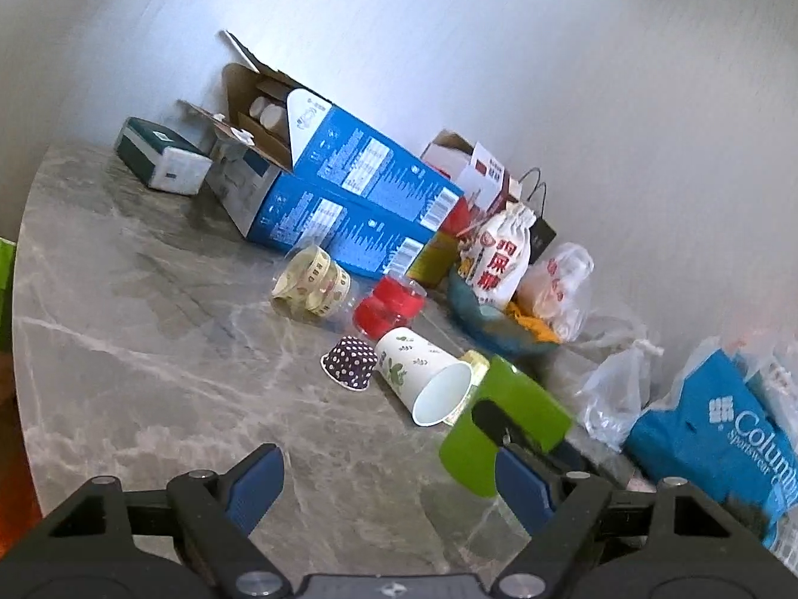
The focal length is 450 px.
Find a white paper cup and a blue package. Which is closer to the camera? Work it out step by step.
White paper cup: pixel (420, 372), depth ~ 38.8 cm
Blue package: pixel (719, 439), depth ~ 61.2 cm
Comparison: 38.8 < 61.2
Closer to the camera: white paper cup
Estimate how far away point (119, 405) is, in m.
0.222
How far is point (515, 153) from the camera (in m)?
1.129
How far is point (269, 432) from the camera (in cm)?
28.5
